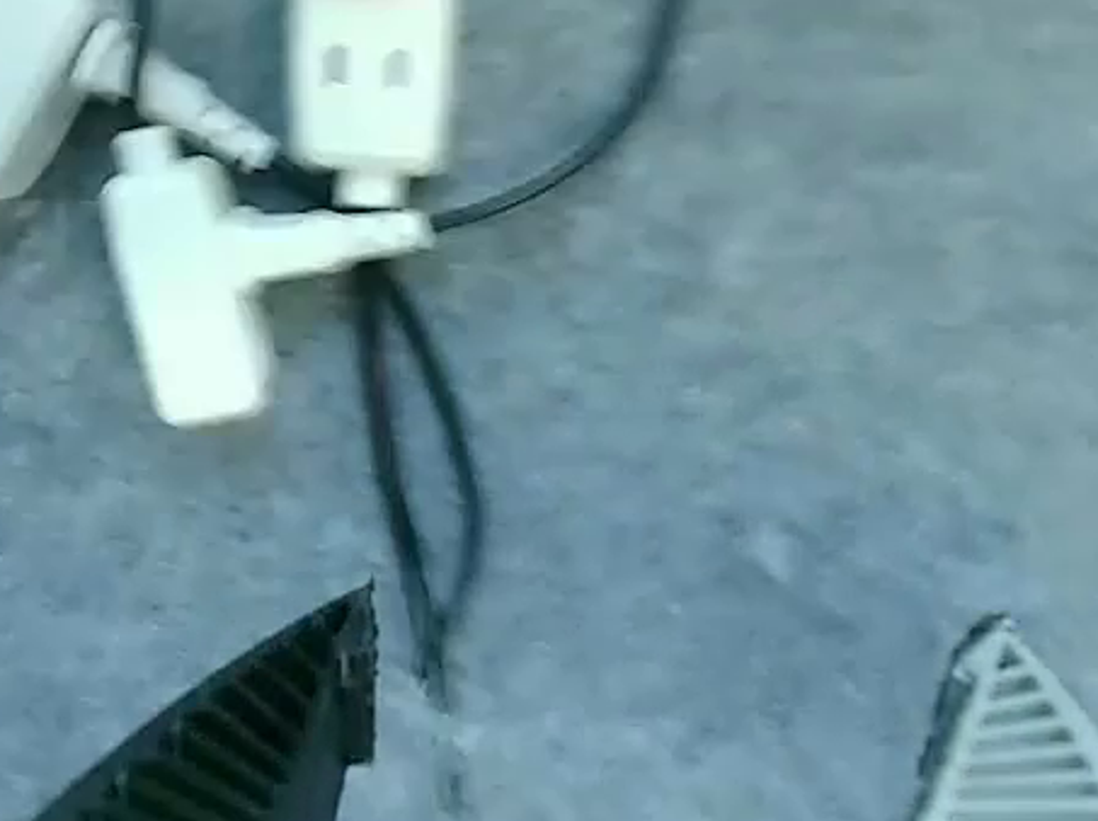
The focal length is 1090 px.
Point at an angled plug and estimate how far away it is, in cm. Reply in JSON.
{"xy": [192, 306], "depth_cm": 21.3}
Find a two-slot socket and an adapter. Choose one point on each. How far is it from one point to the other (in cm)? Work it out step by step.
Two-slot socket: at (374, 27), depth ≈ 21.1 cm
Adapter: at (1, 64), depth ≈ 21.4 cm
Offset across the image ≈ 7.3 cm
Depth offset = 21.4 - 21.1 = 0.3 cm
Straight-line distance = sqrt(offset across the image^2 + depth offset^2) = sqrt(7.3^2 + 0.3^2) = 7.3 cm
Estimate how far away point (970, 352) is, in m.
0.23
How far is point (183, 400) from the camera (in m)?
0.22
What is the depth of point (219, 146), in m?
0.23
